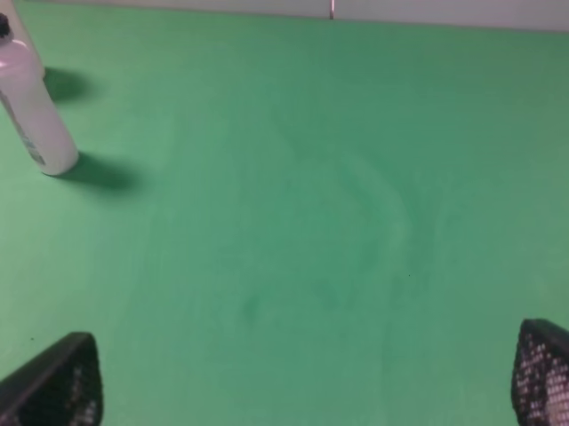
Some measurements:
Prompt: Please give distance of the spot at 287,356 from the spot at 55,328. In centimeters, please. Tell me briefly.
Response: approx 17.7 centimetres

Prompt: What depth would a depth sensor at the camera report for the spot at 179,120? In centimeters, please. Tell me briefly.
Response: Somewhere near 56.4 centimetres.

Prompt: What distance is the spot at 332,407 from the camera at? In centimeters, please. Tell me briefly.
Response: Somewhere near 36.0 centimetres.

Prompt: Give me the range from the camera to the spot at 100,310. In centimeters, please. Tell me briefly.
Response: Around 41.7 centimetres.

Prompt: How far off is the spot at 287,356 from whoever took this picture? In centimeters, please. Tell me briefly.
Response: Roughly 38.4 centimetres.

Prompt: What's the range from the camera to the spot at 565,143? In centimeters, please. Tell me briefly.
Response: Close to 51.9 centimetres.

